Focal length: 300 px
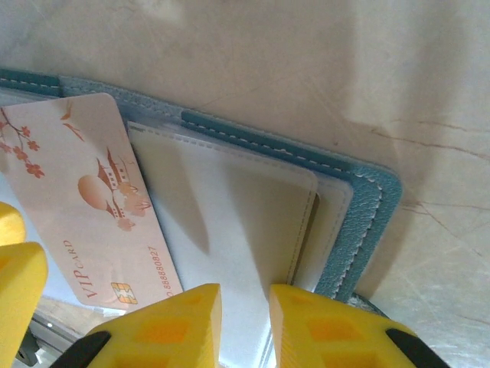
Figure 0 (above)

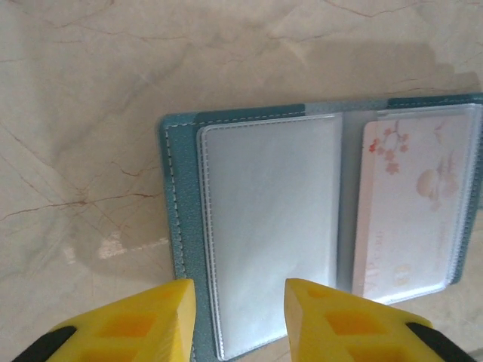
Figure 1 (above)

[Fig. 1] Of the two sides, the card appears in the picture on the right.
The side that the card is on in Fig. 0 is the left.
